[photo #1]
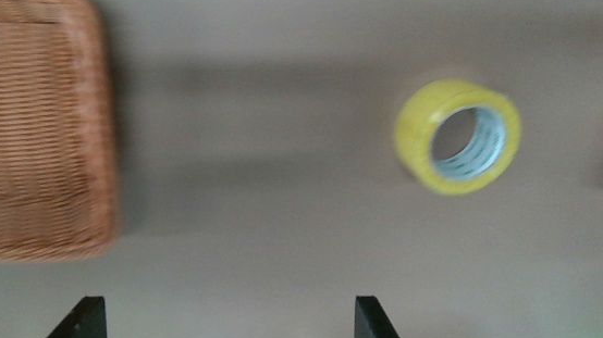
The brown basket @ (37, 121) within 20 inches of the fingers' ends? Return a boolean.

True

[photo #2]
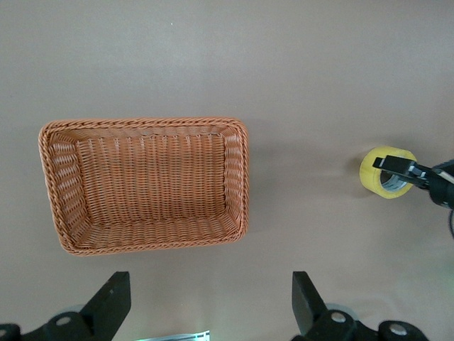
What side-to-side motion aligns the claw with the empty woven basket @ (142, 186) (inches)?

6.3 inches to the left.

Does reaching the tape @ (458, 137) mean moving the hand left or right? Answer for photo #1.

Right.

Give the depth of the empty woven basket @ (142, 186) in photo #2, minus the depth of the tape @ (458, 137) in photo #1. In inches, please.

3.4 inches.

